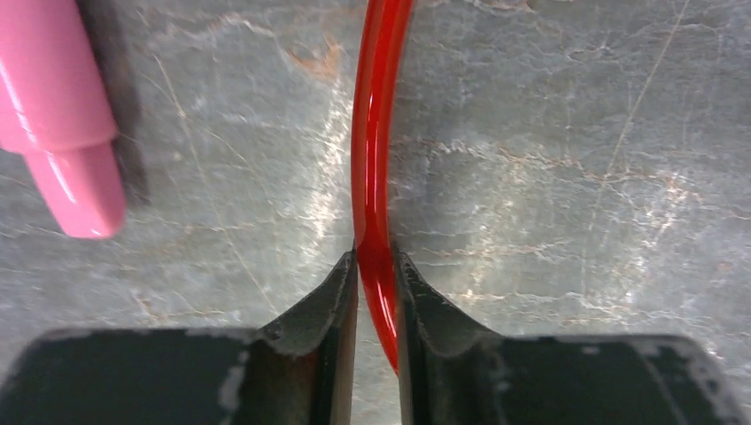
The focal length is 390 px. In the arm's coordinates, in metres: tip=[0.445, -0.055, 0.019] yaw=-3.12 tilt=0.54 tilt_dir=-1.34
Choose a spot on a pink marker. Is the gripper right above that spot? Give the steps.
Pink marker: at (58, 128)
Where the gripper would land: (376, 261)
Error right in the image ≈ -0.097 m
Error up in the image ≈ 0.053 m
Image right, in the arm's axes = (cos(yaw), sin(yaw)) = (cos(-3.12), sin(-3.12)) = (-1.000, -0.022)
Image up, in the arm's axes = (-sin(yaw), cos(yaw)) = (0.022, -1.000)
Move = error right * image right + error up * image up = -0.097 * (-1.000, -0.022) + 0.053 * (0.022, -1.000) = (0.098, -0.051) m
Goal = tip + move = (0.445, -0.055) + (0.098, -0.051) = (0.543, -0.106) m
Distance to move = sqrt(0.098^2 + (-0.051)^2) = 0.110 m
Lined up (within 0.02 m)? 0.110 >= 0.02, so no
